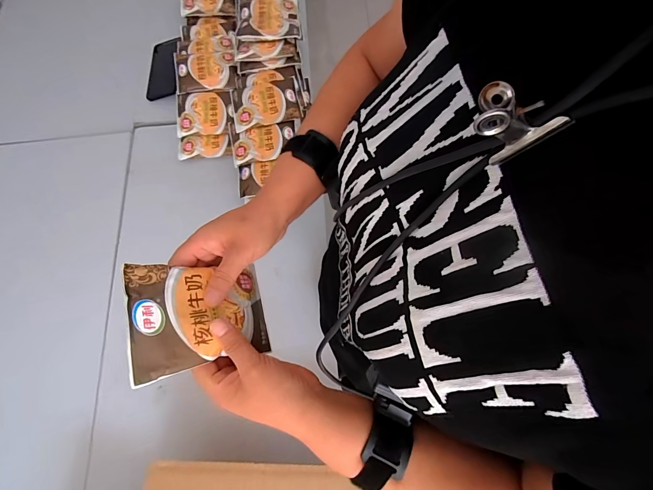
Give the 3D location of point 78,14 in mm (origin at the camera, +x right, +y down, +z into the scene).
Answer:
(-821, -763, 1098)

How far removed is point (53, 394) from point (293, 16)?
45.96 inches

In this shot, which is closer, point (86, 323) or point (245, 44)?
point (245, 44)

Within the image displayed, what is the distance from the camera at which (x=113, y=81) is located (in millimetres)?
1158

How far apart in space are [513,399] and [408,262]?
0.097m

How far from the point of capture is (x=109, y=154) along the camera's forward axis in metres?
0.943

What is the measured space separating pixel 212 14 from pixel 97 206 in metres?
0.629

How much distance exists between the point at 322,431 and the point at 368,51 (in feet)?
1.208

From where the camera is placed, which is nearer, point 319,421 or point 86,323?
point 319,421

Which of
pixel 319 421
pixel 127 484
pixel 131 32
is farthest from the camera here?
pixel 131 32

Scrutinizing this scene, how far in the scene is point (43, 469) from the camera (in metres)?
0.826

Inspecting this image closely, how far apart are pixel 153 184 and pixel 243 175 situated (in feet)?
0.640

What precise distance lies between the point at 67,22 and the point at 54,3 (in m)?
0.054

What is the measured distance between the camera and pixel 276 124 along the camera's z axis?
0.645m

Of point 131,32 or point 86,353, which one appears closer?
point 86,353

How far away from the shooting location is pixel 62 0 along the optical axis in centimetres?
105.0

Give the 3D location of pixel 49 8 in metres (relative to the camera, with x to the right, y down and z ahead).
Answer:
(-0.861, -0.735, 1.031)

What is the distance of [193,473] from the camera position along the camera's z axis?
419 mm

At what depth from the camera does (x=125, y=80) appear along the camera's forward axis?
1.184m

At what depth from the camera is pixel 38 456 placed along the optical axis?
83.6cm

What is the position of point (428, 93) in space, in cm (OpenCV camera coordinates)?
(6.7, -9.8, 21.6)

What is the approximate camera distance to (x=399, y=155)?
23.7cm

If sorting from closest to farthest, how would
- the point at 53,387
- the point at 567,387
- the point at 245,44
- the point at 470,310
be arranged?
the point at 567,387 < the point at 470,310 < the point at 245,44 < the point at 53,387
